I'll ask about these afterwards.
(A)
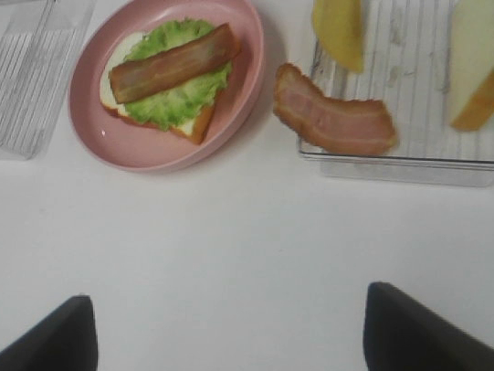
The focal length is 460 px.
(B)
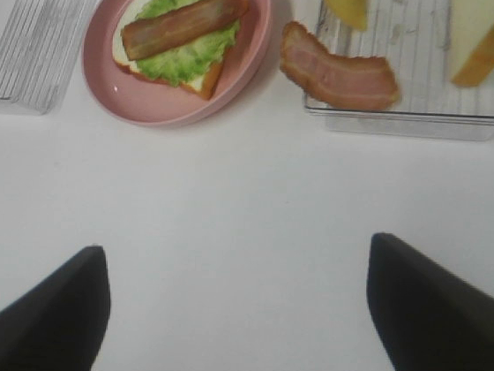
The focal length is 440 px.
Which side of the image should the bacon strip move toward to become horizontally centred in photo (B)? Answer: right
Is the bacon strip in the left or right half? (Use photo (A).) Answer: left
